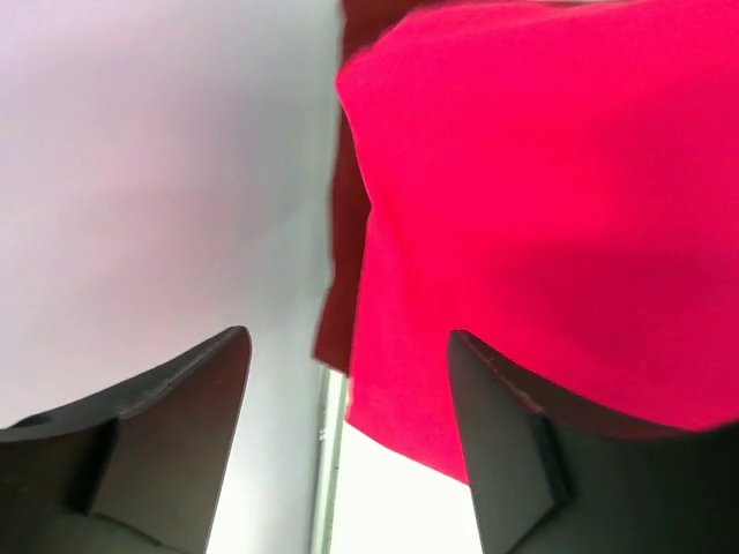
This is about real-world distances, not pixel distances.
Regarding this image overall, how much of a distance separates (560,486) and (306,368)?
29.9cm

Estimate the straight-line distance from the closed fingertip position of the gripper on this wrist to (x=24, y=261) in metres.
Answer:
0.149

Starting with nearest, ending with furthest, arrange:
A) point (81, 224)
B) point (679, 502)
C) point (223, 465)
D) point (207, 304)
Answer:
point (679, 502) < point (223, 465) < point (81, 224) < point (207, 304)

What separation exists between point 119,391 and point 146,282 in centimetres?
16.8

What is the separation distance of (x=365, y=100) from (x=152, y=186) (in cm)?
12.0

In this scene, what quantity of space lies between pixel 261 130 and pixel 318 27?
84 millimetres

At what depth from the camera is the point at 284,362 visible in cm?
34.5

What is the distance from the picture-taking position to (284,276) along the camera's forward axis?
1.069ft

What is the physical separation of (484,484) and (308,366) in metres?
0.257

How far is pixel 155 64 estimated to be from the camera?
0.716 feet

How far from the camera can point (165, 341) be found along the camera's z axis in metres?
0.259

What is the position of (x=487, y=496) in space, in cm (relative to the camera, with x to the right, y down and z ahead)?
(2.9, 4.9, 10.4)

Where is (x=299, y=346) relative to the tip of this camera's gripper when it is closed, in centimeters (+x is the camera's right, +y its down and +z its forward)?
(-4.5, 3.2, 20.4)

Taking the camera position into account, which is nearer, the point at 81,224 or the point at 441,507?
the point at 81,224

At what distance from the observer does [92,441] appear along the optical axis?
6.3 centimetres

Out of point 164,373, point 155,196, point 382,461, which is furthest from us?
point 382,461

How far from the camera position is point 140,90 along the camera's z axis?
21.5 cm

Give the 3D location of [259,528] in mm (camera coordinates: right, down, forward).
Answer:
(-87, 200, 367)

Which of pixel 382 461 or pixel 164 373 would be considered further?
pixel 382 461

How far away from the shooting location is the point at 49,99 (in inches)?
7.31

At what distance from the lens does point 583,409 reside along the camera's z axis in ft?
0.260

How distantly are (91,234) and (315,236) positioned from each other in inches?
6.29

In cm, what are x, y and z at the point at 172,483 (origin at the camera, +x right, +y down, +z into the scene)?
(-3.9, 4.0, 9.1)

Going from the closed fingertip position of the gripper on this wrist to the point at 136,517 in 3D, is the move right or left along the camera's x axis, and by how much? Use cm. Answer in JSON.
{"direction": "left", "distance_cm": 3.3}

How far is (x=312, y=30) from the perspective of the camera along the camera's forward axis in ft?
0.966

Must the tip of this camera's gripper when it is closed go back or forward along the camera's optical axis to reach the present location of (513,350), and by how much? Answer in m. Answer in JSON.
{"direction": "forward", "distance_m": 0.031}
